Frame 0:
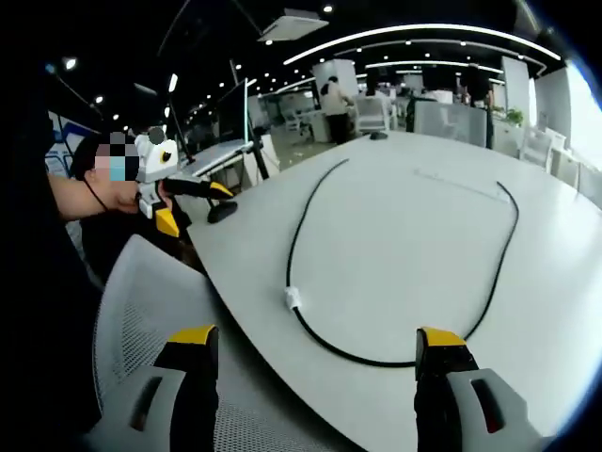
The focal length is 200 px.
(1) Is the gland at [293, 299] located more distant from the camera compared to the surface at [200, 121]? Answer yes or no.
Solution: no
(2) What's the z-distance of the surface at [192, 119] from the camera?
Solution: 3448 mm
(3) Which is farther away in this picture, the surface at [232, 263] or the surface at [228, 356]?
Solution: the surface at [232, 263]
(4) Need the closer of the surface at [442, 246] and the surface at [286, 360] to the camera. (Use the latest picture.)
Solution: the surface at [286, 360]
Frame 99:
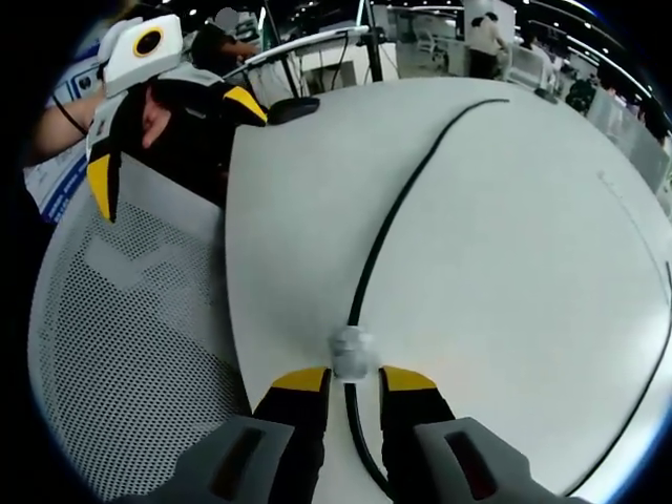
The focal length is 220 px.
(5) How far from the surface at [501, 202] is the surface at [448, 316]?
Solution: 127 mm
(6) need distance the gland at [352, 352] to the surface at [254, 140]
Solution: 349 mm
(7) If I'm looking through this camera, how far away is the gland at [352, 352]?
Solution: 114 mm
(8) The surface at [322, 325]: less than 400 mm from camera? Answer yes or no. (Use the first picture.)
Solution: yes
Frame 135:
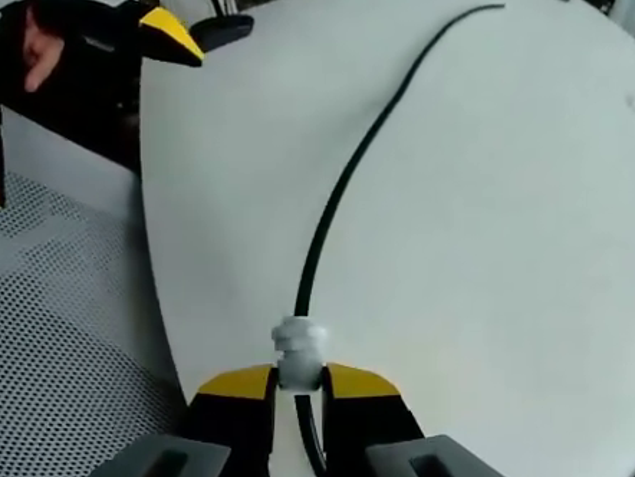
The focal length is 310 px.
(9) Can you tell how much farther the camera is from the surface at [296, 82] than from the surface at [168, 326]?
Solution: 91 mm
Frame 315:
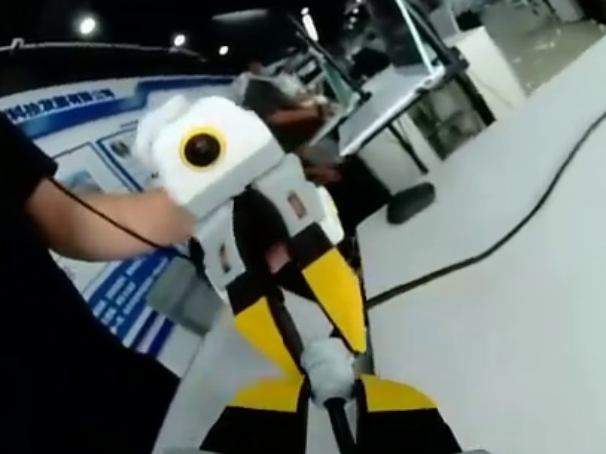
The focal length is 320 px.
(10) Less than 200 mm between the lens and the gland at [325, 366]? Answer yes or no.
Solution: yes
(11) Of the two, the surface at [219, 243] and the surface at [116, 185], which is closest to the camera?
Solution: the surface at [219, 243]
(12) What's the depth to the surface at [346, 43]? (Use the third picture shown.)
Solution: 283 mm
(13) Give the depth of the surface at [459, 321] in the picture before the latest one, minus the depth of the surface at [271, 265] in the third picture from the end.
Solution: -22 mm
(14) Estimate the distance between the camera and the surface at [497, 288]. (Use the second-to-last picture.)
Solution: 154 mm
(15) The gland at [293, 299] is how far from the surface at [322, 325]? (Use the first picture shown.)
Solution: 52 mm
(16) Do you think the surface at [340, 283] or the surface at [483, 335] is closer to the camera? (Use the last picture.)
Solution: the surface at [340, 283]
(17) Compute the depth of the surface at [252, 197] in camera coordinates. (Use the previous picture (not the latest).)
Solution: 201 mm
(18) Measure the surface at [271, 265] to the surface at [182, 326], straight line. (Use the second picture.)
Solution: 96 mm
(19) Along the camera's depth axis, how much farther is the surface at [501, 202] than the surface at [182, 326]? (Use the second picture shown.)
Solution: 24 mm
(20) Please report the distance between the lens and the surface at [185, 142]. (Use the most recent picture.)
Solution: 160 mm
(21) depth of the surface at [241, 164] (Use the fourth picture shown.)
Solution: 173 mm
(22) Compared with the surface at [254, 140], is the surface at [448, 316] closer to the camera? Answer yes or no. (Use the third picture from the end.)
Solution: yes
